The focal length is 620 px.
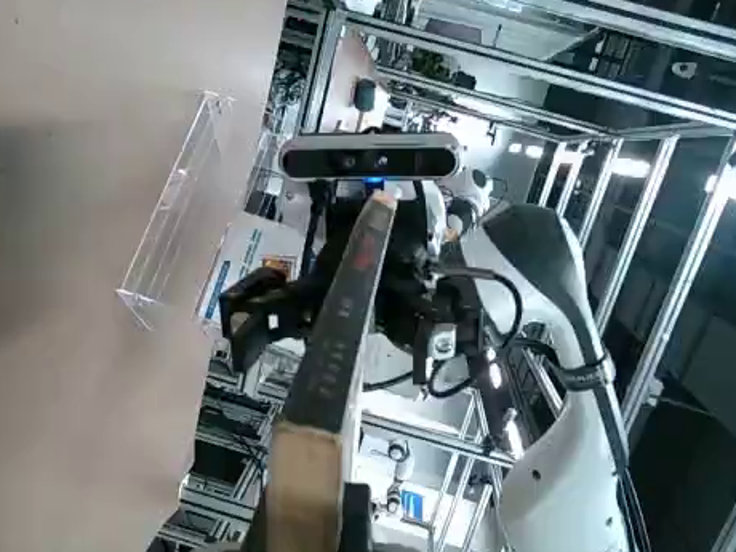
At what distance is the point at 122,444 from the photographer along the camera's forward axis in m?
0.904

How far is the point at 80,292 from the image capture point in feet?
2.175

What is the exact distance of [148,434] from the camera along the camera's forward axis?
3.317 ft

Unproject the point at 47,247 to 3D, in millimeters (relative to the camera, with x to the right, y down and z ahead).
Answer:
(-301, -27, 575)

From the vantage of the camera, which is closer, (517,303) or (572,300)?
(517,303)

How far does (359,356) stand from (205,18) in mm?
774

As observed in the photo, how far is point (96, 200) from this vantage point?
64.6 centimetres

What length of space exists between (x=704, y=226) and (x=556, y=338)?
152.0 cm

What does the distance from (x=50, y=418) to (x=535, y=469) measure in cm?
51.8

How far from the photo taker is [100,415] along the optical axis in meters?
0.795

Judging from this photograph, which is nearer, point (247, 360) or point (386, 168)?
point (247, 360)

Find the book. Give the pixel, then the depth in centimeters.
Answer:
[324,354], 13.3 centimeters

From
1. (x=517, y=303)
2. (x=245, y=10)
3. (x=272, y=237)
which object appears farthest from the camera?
(x=245, y=10)

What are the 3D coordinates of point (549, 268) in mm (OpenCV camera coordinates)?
(161, -7, 558)

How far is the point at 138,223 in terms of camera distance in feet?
2.508

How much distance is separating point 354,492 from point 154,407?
959 millimetres

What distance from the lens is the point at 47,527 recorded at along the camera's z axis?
2.365 ft

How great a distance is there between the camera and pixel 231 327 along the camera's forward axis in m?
0.382
